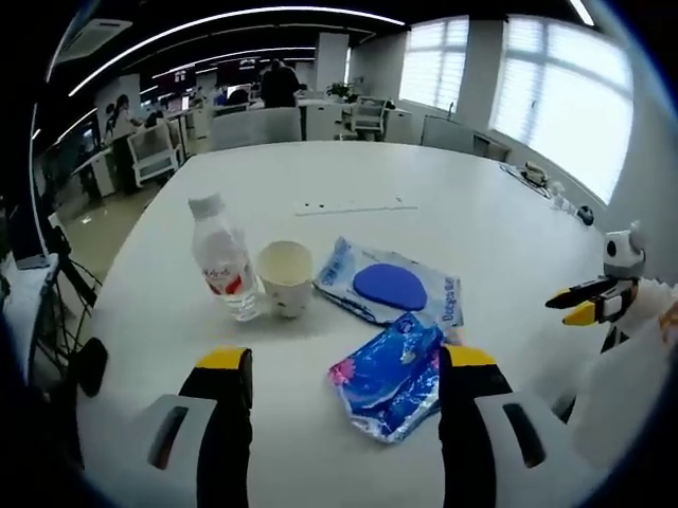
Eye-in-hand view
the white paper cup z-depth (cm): 25.5
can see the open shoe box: 0
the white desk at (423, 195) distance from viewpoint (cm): 58.3
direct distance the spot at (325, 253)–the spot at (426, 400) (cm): 27.0
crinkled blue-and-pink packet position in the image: (389, 360)
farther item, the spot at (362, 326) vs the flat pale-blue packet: flat pale-blue packet
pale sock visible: 0
